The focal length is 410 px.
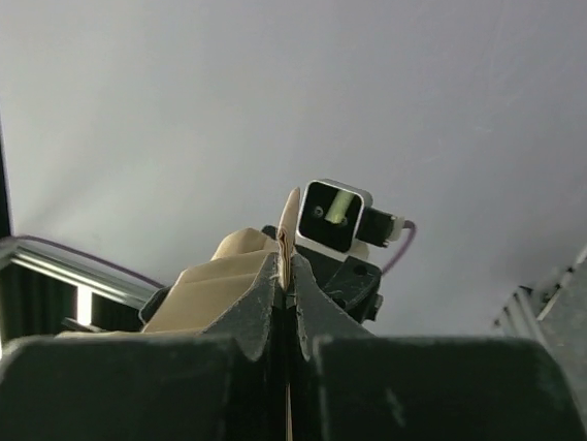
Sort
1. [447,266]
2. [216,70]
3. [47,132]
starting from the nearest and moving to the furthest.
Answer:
[216,70] < [447,266] < [47,132]

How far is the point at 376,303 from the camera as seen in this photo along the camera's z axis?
9.22 inches

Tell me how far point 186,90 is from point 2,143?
398 millimetres

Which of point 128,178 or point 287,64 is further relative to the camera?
point 128,178

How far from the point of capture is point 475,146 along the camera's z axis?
21.63 inches

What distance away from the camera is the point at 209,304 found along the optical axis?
14.5 centimetres

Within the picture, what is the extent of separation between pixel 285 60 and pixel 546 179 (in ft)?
1.284

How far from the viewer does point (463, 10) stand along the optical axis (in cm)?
47.9

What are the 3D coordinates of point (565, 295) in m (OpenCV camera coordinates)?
(0.354, 0.098, 0.524)

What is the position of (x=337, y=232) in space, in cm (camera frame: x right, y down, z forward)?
(2.9, 0.8, 27.0)

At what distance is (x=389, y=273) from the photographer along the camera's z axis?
0.676 m

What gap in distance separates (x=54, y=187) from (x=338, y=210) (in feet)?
2.236

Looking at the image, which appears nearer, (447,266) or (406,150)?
(406,150)

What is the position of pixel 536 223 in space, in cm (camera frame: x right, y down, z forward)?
(35.0, 0.4, 57.9)

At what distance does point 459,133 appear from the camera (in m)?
0.547

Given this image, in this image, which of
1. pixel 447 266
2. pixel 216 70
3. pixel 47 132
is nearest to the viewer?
pixel 216 70

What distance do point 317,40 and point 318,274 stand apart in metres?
0.398

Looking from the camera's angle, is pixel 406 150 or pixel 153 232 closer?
pixel 406 150

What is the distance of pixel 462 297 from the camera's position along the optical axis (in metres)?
0.667

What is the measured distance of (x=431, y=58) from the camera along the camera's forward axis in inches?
20.14

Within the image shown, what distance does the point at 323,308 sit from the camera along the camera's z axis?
9.4 cm

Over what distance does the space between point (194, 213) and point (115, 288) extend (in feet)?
0.777

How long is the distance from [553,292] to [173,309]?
1.951 ft
